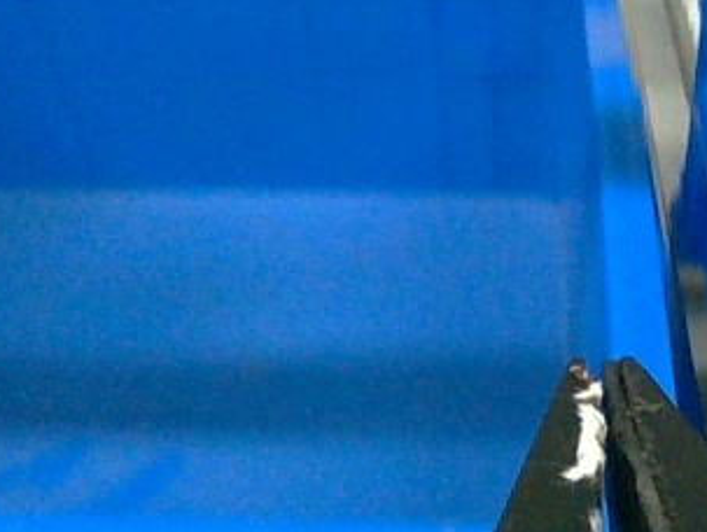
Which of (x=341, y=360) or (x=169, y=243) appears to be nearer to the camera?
(x=341, y=360)

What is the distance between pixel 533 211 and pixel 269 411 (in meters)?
0.173

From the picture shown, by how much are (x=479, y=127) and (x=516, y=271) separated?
78 mm

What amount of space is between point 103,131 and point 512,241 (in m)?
0.226

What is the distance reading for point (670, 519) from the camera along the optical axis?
7.5 centimetres

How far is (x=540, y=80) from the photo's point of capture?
45.6cm

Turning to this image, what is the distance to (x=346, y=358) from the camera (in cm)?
45.4

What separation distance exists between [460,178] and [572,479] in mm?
433

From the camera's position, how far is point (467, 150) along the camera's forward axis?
49.4cm

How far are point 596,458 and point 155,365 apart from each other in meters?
0.402

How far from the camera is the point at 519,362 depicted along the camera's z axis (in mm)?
435

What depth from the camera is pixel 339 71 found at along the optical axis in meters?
0.475

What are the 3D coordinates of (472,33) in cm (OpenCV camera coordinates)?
(5.8, -11.3, 44.7)

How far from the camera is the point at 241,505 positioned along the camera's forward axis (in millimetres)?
410

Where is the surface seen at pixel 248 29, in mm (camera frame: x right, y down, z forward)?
(-51, -117, 469)

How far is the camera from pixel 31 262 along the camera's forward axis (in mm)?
524

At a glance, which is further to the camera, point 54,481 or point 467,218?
point 467,218

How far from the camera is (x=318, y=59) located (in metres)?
0.473

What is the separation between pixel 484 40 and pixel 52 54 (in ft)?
0.717

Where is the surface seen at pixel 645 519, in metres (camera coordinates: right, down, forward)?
(0.024, 0.021, 0.076)
